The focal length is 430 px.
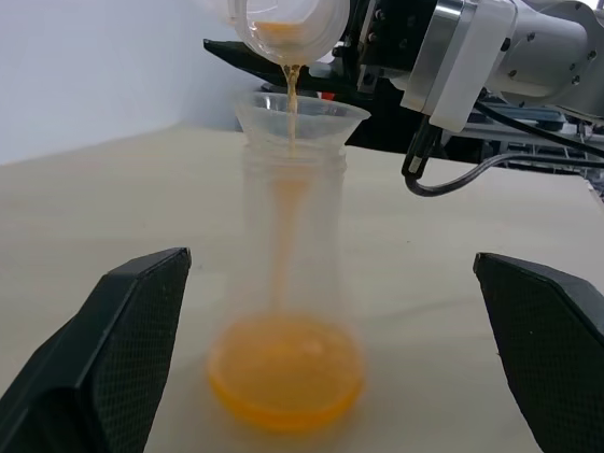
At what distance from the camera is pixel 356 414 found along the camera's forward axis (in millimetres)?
222

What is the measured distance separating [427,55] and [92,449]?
19.0 centimetres

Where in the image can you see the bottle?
(288,289)

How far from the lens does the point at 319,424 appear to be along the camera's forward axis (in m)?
0.215

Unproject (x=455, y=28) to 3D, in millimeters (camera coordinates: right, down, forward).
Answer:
(66, -85, 183)

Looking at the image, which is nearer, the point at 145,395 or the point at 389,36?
the point at 145,395

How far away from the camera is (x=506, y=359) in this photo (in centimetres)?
8.5

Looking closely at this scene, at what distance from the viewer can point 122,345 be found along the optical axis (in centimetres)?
6.5

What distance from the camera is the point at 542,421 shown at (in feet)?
0.239

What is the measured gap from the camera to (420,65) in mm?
192

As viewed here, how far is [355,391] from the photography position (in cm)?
23.5

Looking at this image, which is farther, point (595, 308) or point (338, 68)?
point (338, 68)

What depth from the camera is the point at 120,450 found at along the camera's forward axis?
6.4cm

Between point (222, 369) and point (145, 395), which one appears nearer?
point (145, 395)

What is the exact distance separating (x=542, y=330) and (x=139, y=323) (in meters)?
0.070

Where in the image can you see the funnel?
[300, 115]

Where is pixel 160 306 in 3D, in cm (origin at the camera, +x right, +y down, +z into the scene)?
(-2.7, 1.5, 8.1)

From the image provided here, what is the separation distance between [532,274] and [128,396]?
74 mm
